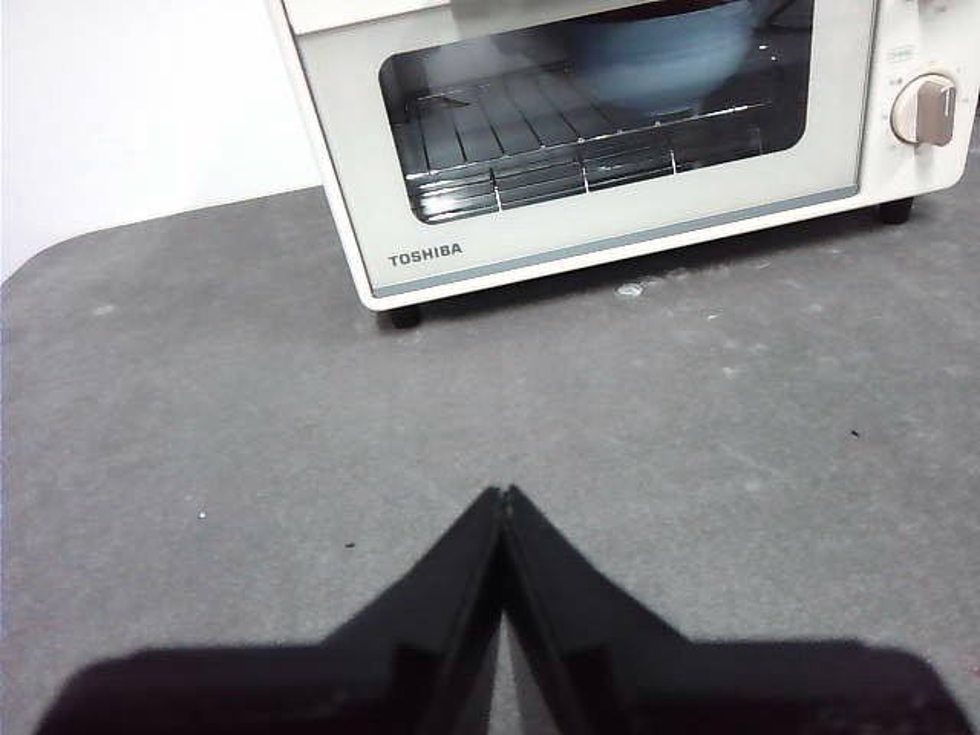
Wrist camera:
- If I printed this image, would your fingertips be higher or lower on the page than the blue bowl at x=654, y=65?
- Lower.
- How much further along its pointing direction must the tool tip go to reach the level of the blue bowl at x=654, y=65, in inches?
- Approx. 11.0 inches.
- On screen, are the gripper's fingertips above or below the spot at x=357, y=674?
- Above.
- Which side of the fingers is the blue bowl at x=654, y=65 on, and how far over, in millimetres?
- Right by 79 millimetres.
